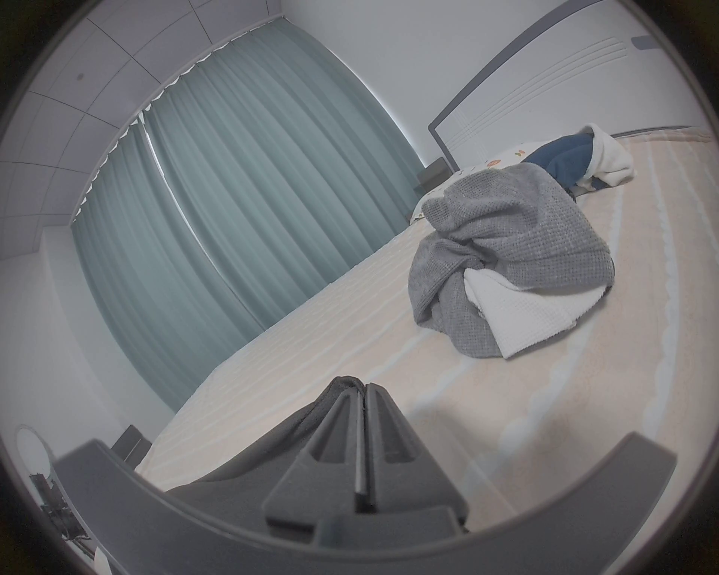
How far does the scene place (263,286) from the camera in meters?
1.290

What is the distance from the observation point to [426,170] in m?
1.331

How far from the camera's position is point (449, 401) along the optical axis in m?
0.134

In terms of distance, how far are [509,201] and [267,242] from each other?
4.461 feet

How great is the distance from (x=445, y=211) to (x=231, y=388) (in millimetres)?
733

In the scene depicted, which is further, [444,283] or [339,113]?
[339,113]

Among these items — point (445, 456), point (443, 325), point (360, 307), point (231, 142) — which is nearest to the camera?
point (445, 456)

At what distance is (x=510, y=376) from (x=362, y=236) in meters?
1.290

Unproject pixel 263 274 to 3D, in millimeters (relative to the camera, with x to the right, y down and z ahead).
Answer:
(-665, -94, 1275)

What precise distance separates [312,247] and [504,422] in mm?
1319

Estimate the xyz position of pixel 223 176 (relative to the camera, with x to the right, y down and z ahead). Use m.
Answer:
(-0.972, -0.793, 1.098)

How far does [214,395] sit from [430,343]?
80.3 centimetres

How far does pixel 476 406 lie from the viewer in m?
0.116

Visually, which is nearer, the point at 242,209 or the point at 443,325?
the point at 443,325

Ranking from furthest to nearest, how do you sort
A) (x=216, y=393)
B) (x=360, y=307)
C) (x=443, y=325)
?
(x=216, y=393) → (x=360, y=307) → (x=443, y=325)

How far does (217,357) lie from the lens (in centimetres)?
134.9

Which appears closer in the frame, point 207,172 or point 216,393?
point 216,393

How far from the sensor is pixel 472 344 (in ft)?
0.500

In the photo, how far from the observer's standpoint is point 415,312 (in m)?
0.239

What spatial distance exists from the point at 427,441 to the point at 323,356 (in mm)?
260

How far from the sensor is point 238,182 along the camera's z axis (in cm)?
112.7

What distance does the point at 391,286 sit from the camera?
451 mm

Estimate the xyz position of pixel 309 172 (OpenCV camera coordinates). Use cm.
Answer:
(-33.8, -78.9, 119.6)
